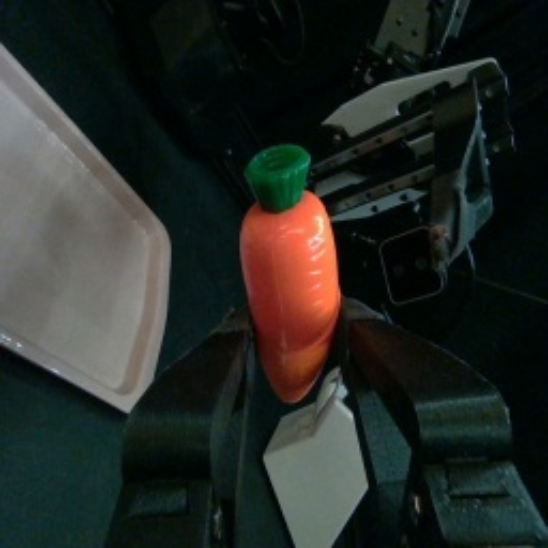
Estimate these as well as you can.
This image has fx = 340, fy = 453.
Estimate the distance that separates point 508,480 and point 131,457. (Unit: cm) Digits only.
8
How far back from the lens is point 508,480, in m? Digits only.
0.07
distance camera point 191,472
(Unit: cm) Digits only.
7
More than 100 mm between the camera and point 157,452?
No
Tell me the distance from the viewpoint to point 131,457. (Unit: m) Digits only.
0.07
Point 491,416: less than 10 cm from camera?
Yes
